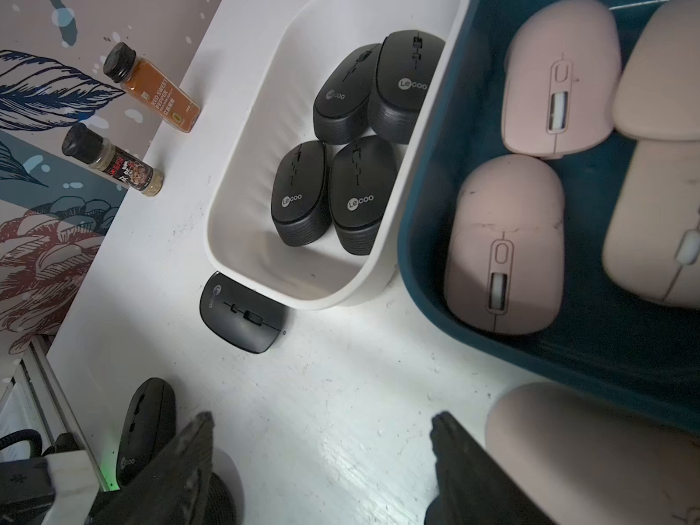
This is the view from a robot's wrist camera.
Tip to tip, the pink mouse at column 504, row 274 measures about 10.1 centimetres.
From the viewpoint of this photo, the pink mouse at column 504, row 274 is 16.0 centimetres away.
The black mouse at column 411, row 50 has a depth from the camera of 22.5 centimetres.
The white storage box at column 312, row 278 has a depth from the camera of 25.7 centimetres.
